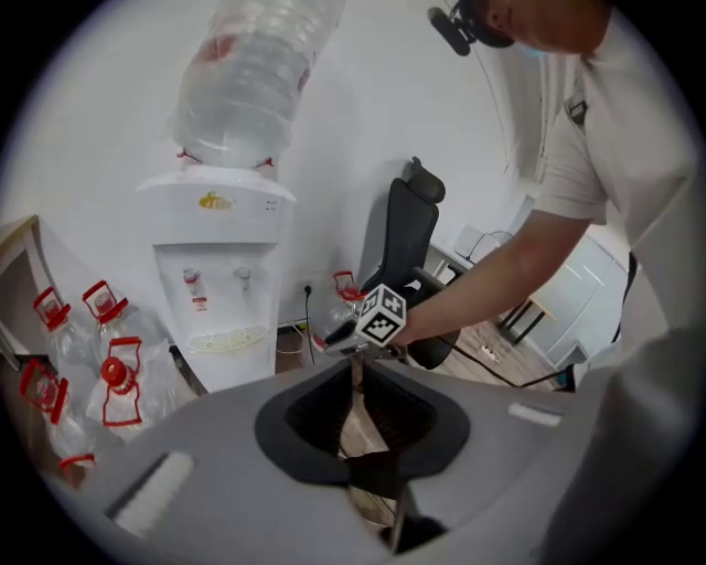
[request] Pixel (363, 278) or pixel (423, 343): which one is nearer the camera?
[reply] Pixel (423, 343)
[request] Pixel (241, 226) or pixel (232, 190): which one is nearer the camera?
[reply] Pixel (232, 190)
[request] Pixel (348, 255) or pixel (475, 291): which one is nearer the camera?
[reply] Pixel (475, 291)
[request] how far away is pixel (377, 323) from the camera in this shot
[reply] 27.9 cm
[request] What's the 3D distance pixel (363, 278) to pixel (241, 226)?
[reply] 85.0 cm
